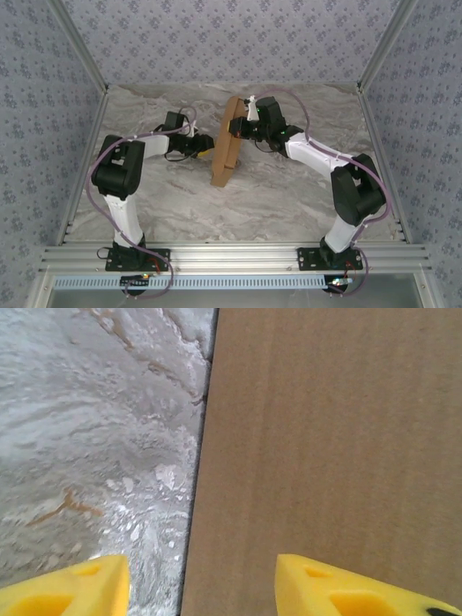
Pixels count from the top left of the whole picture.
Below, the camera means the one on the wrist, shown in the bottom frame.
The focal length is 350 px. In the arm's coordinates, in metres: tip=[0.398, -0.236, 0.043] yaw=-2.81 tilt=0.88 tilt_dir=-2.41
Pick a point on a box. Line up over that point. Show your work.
Box: pixel (343, 408)
Spot straight below the gripper: (136, 544)
Offset right in the image ~ 0.031 m
Offset up in the image ~ 0.044 m
Image right, in the arm's axes = (cos(yaw), sin(yaw)) = (cos(-2.81), sin(-2.81)) = (-0.946, -0.326)
Image up, in the arm's axes = (-sin(yaw), cos(yaw)) = (0.326, -0.946)
Move = offset right * image right + offset up * image up = 0.031 * (-0.946, -0.326) + 0.044 * (0.326, -0.946) = (-0.015, -0.052) m
Target = tip + move = (0.398, -0.236) + (-0.015, -0.052) = (0.383, -0.288) m
Length of the move = sqrt((-0.015)**2 + (-0.052)**2) = 0.054 m
Already lined up (within 0.02 m)? 0.054 >= 0.02, so no
